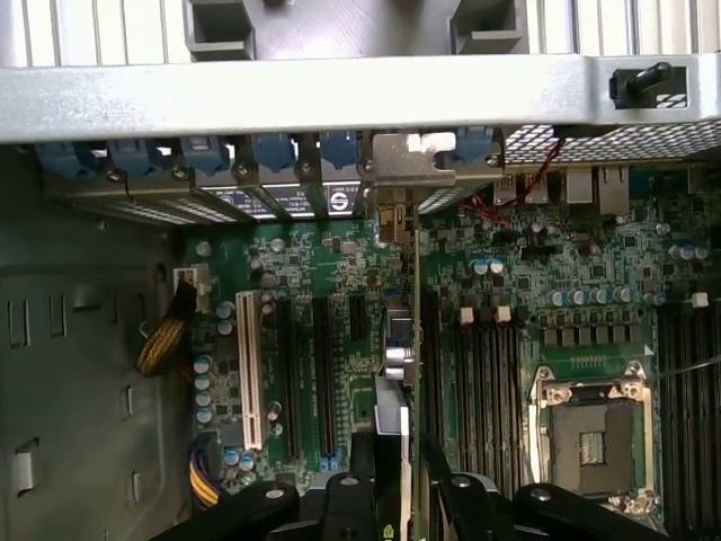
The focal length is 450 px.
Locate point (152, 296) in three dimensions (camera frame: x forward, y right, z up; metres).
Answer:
(0.222, -0.104, -0.011)

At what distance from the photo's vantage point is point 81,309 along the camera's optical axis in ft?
0.526

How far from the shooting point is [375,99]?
102mm

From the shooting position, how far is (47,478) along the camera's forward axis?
0.137 metres

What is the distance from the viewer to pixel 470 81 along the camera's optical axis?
0.337ft

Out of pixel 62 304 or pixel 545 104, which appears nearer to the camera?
pixel 545 104

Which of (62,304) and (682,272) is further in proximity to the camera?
(682,272)

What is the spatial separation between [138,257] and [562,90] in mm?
187

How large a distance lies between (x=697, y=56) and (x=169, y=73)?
0.412ft

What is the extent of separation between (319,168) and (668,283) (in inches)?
9.25

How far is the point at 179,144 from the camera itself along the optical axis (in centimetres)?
13.7

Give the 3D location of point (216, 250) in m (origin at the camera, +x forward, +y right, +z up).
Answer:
(0.251, -0.081, 0.014)

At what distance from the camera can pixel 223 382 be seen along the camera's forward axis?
0.250 m

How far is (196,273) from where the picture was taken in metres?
0.228

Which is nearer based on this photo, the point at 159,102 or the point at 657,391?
the point at 159,102

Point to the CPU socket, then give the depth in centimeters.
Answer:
(592,433), 26.2 centimeters

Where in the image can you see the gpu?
[414,327]

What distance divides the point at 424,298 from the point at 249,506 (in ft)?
0.592

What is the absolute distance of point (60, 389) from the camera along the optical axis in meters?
0.146
